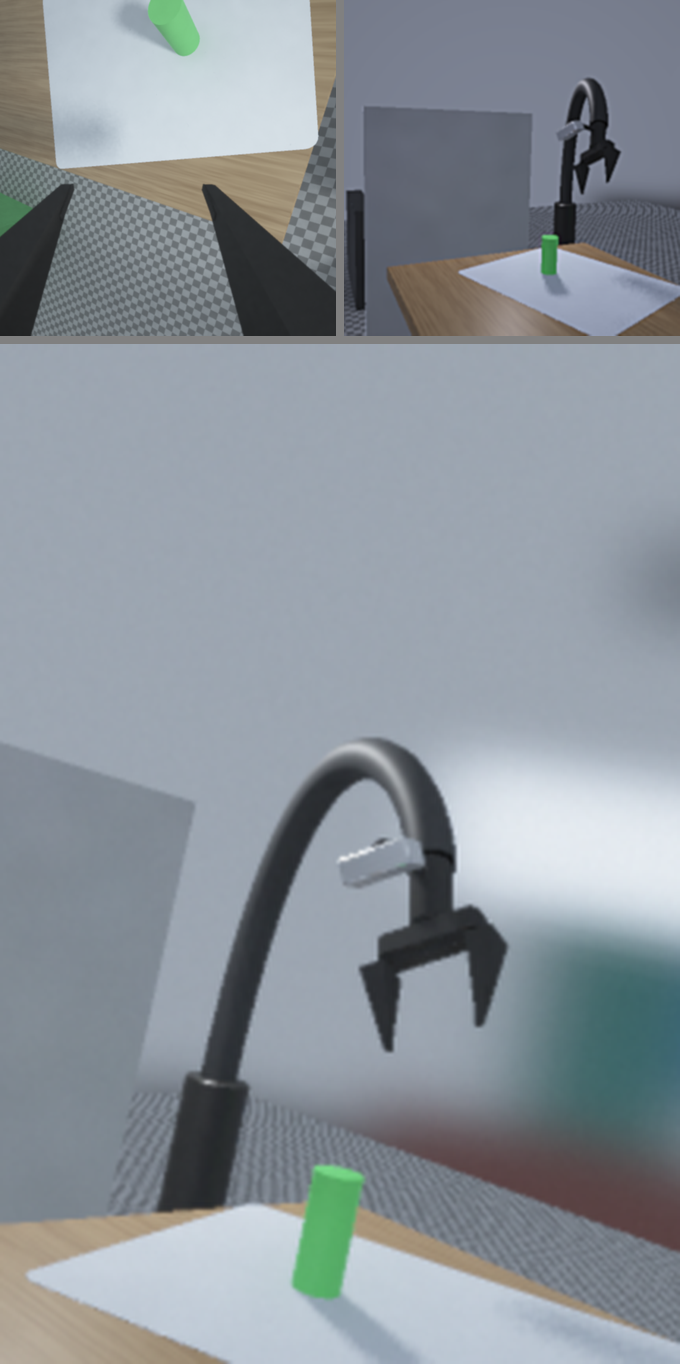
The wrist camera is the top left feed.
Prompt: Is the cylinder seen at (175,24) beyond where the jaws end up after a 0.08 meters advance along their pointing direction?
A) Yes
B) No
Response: A

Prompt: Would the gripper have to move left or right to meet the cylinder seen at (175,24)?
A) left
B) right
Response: B

